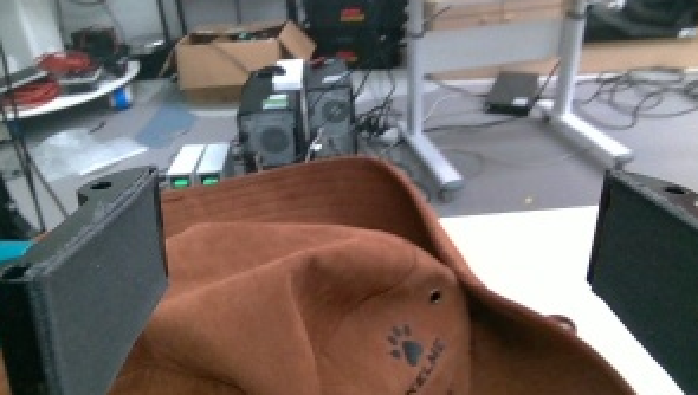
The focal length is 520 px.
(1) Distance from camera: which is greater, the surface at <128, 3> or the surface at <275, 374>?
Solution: surface at <128, 3>
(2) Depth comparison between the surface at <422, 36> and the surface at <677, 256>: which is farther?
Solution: surface at <422, 36>
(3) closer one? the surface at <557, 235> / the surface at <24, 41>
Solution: surface at <557, 235>
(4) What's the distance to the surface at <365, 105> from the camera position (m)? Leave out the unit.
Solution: 2.36
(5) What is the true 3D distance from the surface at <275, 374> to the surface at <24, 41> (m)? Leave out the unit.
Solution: 2.75
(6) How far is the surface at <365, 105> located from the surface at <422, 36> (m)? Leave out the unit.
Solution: 0.68
